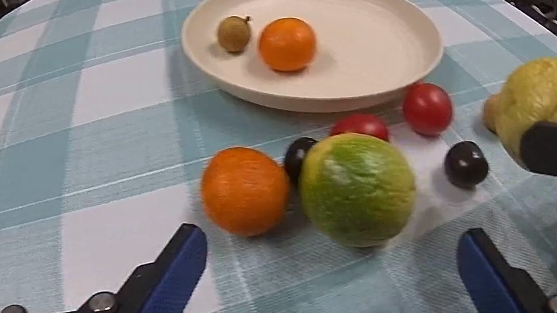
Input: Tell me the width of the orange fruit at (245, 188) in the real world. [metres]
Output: 0.037 m
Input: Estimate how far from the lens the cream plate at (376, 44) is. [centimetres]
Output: 28.7 cm
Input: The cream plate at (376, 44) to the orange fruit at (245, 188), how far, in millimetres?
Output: 189 mm
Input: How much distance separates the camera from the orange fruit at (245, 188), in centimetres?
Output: 14.1 cm
